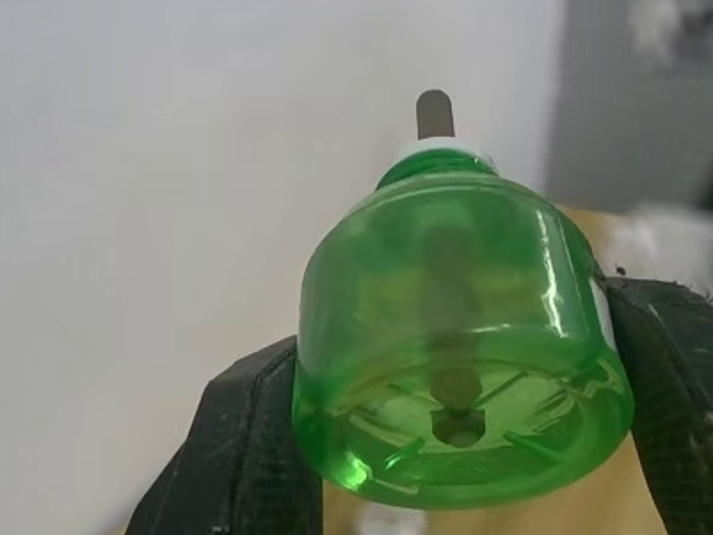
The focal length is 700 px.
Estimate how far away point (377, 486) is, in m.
0.09
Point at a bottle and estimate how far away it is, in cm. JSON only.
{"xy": [456, 331], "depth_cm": 7.8}
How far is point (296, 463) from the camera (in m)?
0.09
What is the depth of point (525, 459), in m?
0.09
